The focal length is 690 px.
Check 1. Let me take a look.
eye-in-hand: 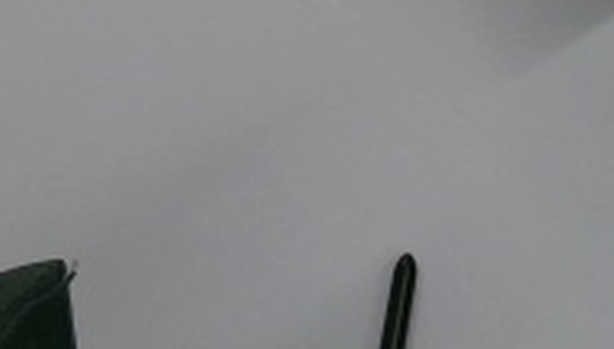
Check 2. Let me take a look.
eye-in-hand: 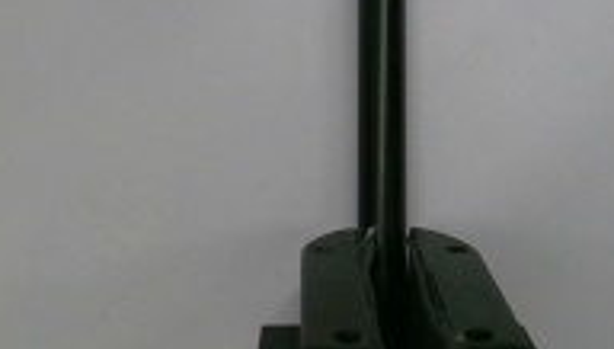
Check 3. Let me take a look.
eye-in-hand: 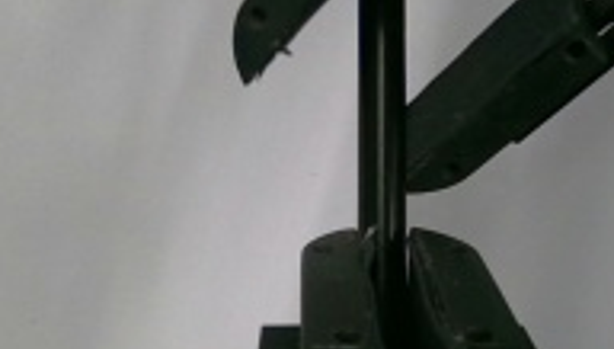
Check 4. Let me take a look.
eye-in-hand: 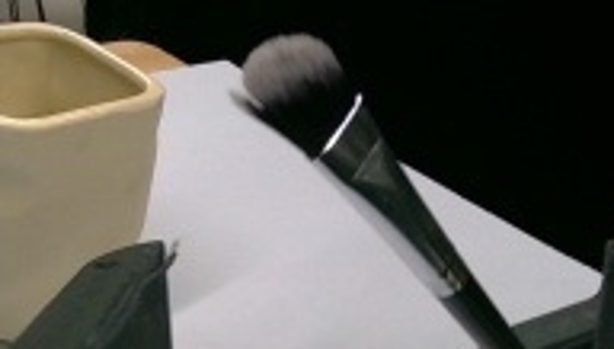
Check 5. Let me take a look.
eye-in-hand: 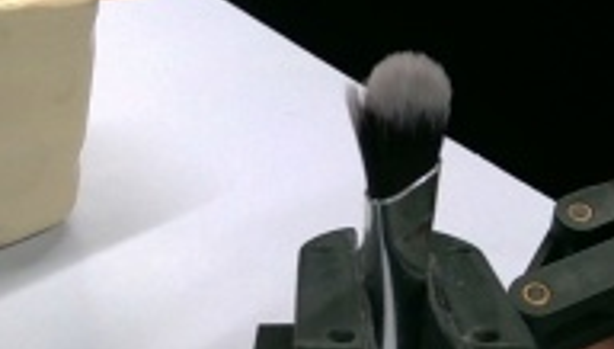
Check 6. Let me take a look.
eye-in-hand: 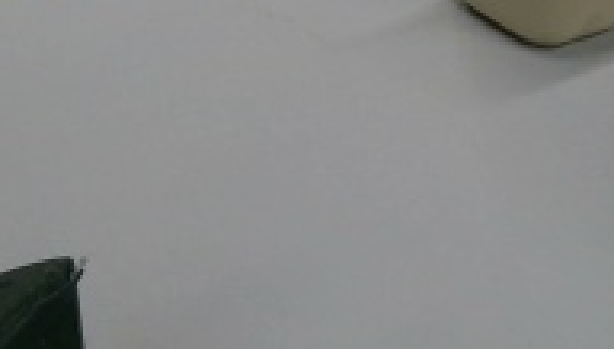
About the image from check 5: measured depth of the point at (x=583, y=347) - 13.6cm
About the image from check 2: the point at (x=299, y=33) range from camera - 11.6cm
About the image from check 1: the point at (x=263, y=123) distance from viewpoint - 25.6cm
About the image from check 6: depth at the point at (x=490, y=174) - 28.2cm
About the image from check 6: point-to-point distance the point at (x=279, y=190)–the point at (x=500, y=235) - 8.4cm
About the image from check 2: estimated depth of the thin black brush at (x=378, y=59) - 11.3cm
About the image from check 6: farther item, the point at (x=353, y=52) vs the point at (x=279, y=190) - the point at (x=353, y=52)
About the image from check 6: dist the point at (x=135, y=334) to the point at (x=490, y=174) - 15.5cm
